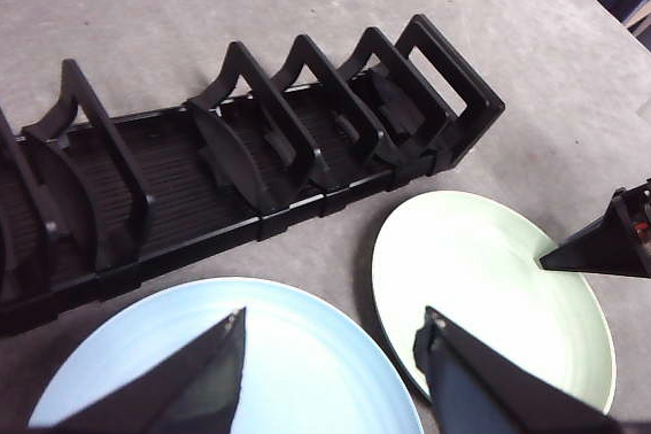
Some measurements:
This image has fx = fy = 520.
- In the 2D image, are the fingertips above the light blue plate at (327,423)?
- Yes.
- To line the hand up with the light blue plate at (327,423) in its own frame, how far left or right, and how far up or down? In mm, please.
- Left by 4 mm, down by 143 mm.
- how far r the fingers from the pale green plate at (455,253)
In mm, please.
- Approximately 302 mm.
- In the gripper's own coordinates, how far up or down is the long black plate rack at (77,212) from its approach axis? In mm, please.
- Down by 29 mm.
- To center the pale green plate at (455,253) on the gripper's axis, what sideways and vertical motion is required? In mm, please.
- Right by 97 mm, down by 100 mm.
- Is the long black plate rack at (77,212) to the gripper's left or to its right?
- Left.
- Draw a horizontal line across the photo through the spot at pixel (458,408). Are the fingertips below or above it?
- Above.
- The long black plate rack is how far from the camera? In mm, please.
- Approximately 299 mm.
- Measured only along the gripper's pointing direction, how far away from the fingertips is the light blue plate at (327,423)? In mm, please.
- Approximately 126 mm.
